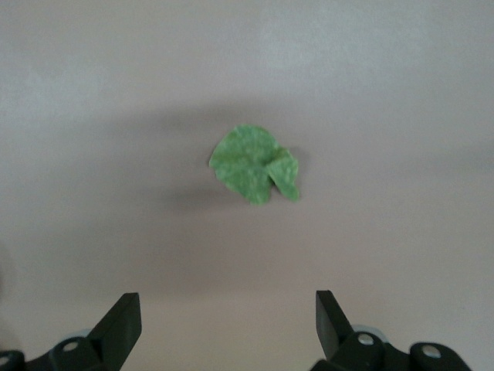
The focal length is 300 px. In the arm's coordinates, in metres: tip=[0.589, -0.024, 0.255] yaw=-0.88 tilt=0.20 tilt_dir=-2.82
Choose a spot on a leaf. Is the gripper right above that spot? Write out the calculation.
Leaf: pixel (249, 161)
Spot straight below the gripper: (252, 173)
Offset right in the picture ≈ -0.005 m
Offset up in the picture ≈ 0.016 m
Picture right, in the arm's axes = (cos(yaw), sin(yaw)) = (cos(-0.88), sin(-0.88)) = (0.637, -0.771)
Picture up, in the arm's axes = (-sin(yaw), cos(yaw)) = (0.771, 0.637)
Move = offset right × picture right + offset up × picture up = -0.005 × (0.637, -0.771) + 0.016 × (0.771, 0.637) = (0.009, 0.014) m
New position = tip + move = (0.589, -0.024) + (0.009, 0.014) = (0.598, -0.010) m
Length of the move = √(0.009² + 0.014²) = 0.017 m
Lined up (within 0.02 m)? 0.017 < 0.02, so yes
